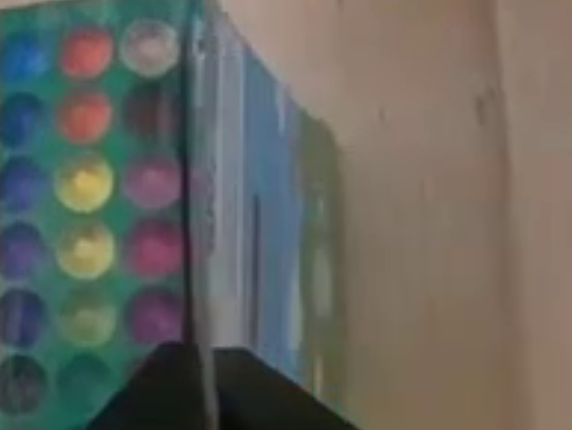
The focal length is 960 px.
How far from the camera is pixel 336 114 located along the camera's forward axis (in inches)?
8.00

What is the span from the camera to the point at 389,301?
0.646 feet

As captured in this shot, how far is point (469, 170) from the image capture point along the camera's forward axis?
0.649 feet

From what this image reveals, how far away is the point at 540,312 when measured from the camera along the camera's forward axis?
0.19 meters

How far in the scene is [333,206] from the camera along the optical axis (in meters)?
0.20

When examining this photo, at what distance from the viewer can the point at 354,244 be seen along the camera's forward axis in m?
0.20

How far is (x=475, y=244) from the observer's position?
19.6cm

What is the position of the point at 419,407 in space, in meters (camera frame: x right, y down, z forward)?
(0.025, 0.038, 0.194)

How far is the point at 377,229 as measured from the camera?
19.9cm

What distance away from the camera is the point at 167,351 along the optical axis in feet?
0.34
